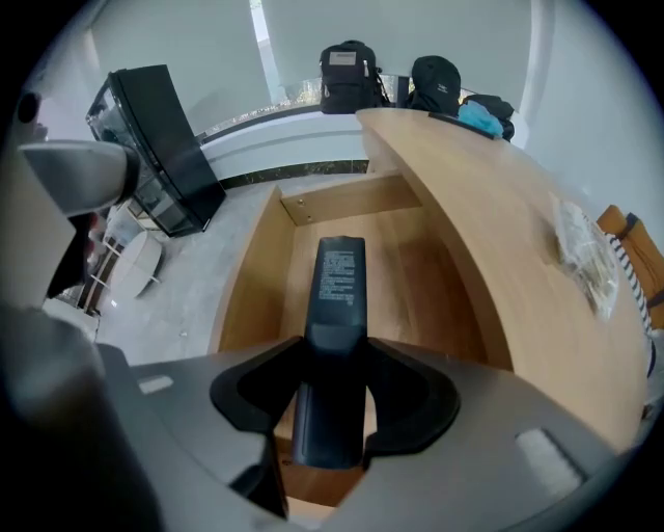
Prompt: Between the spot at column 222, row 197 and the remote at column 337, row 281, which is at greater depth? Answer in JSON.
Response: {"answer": "spot at column 222, row 197"}

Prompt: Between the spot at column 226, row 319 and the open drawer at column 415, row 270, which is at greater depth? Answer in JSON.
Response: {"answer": "open drawer at column 415, row 270"}

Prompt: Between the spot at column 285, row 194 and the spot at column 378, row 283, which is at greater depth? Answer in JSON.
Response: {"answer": "spot at column 285, row 194"}

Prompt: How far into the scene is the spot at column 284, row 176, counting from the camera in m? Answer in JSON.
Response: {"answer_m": 1.027}

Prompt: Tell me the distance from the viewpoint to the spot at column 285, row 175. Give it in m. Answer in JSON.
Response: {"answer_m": 1.020}

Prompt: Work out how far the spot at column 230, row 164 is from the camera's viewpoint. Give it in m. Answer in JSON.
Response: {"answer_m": 0.908}

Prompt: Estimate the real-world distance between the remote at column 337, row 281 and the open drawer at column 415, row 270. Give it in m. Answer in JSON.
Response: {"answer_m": 0.119}

